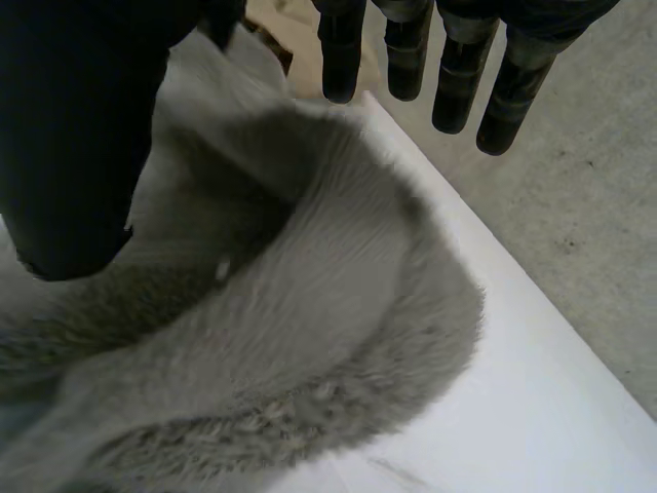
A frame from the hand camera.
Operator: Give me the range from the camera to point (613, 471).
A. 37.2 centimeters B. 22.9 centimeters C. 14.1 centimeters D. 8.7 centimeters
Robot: A. 37.2 centimeters
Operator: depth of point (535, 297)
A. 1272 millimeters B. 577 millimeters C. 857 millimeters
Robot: B. 577 millimeters
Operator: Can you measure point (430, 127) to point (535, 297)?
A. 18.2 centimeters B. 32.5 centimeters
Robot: B. 32.5 centimeters
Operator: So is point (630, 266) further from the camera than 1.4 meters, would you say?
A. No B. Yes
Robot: A. No
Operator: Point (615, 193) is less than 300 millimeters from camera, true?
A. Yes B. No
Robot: B. No
